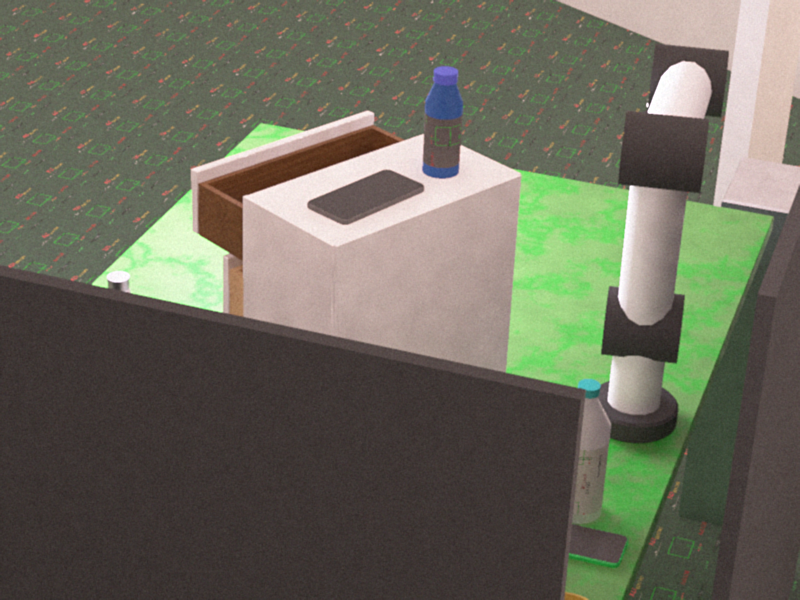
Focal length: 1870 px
Q1. What is the distance between the camera and the surface at (580, 466)? I need it in m. Answer in JSON.
A1. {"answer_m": 2.54}

Q2. Find the distance between the bottle located at (443, 126) and the camera. I need it in m. Answer in JSON.
A2. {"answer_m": 2.35}

Q3. depth of the phone located at (365, 196)
I need it in m. Answer in JSON.
A3. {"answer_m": 2.31}

Q4. What's the distance to the surface at (242, 427) from the camera position? I need it in m. Answer in JSON.
A4. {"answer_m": 1.93}

Q5. Estimate the camera's range to the surface at (120, 590). I need it in m. Answer in JSON.
A5. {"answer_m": 2.09}

Q6. What is the depth value of the surface at (263, 216)? I need it in m. Answer in JSON.
A6. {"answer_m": 2.29}

Q7. Give me the depth of the surface at (582, 485). I need it in m. Answer in JSON.
A7. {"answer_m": 2.56}

Q8. Checking: how far is the surface at (398, 299) from my camera right now? I need it in m. Answer in JSON.
A8. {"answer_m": 2.33}

